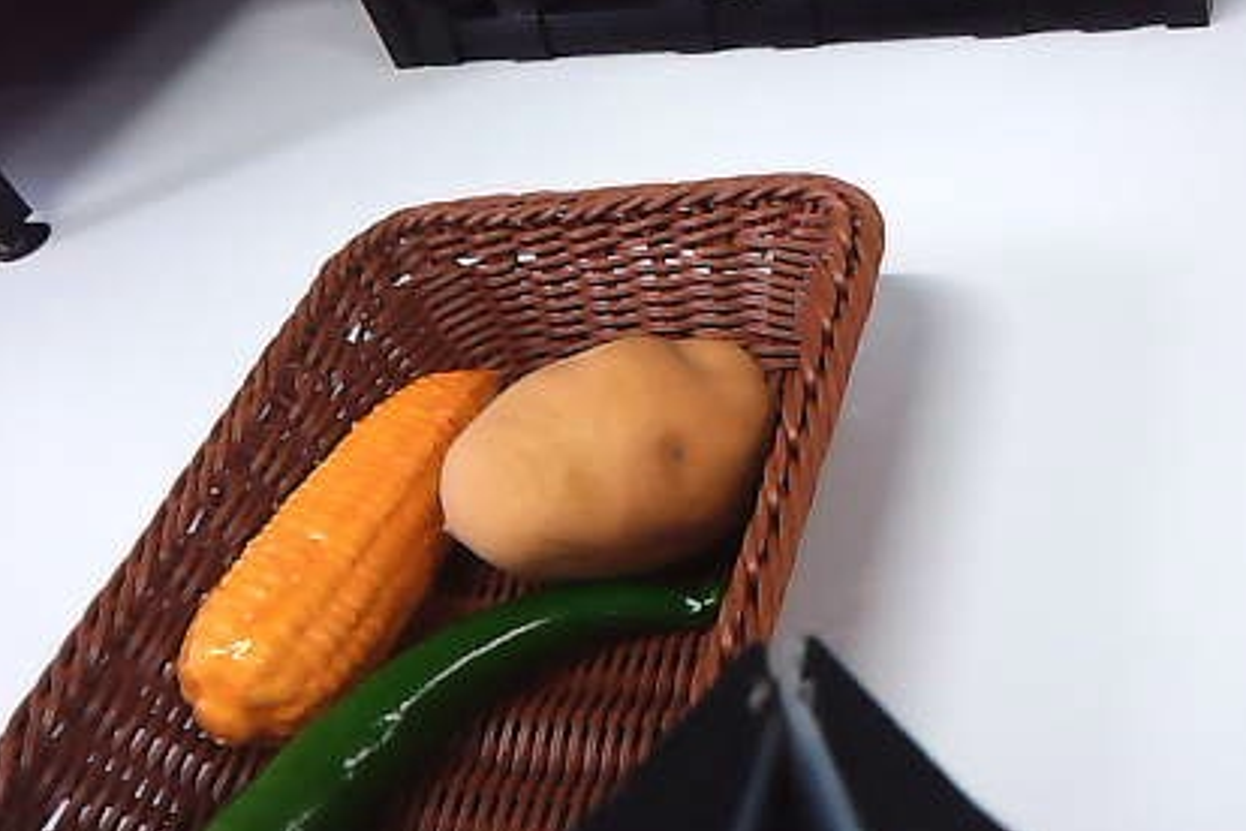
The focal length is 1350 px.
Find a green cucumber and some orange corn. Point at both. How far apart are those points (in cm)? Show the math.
Green cucumber: at (419, 733), depth ≈ 34.8 cm
Orange corn: at (344, 552), depth ≈ 36.7 cm
Difference across the image ≈ 5.1 cm
Depth difference = 36.7 - 34.8 = 1.9 cm
Distance = √(difference across the image² + depth difference²) = √(5.1² + 1.9²) = 5.4 cm
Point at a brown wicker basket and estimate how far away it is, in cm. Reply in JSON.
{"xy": [130, 751], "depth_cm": 36.2}
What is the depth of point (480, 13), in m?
0.669
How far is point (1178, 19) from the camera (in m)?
0.540
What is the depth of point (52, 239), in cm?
66.2
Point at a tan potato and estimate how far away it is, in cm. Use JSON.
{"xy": [606, 459], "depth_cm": 34.5}
